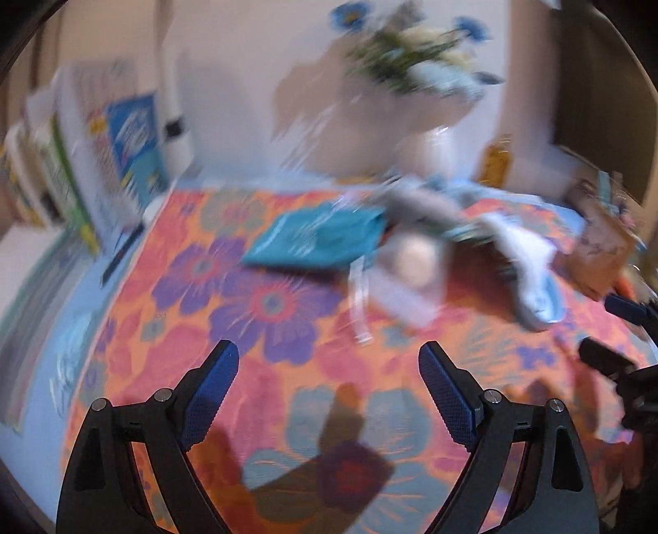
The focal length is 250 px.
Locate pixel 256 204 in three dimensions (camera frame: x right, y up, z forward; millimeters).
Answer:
(-94, 94, 324)

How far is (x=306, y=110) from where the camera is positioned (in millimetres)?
358

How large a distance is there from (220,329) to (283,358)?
0.191ft

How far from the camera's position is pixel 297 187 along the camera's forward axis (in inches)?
14.48

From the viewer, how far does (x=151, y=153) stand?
326 mm

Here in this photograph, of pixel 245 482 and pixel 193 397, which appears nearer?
pixel 193 397

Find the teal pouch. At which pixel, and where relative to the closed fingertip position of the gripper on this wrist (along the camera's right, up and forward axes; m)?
(316, 238), offset (-0.008, 0.067, 0.095)

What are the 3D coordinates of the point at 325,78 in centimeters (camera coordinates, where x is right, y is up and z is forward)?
(-0.2, 31.9, 32.0)

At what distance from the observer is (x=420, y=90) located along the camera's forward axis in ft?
0.825

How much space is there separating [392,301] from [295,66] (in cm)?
38.5

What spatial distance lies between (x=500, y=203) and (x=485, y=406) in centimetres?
43.2

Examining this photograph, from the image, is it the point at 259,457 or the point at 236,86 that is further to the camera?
the point at 236,86

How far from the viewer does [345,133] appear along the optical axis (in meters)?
0.391

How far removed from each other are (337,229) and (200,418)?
17.9cm

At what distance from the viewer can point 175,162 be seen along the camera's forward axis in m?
0.320

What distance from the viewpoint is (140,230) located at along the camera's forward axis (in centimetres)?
30.4

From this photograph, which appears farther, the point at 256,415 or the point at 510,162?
the point at 510,162

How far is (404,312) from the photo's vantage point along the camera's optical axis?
0.196m
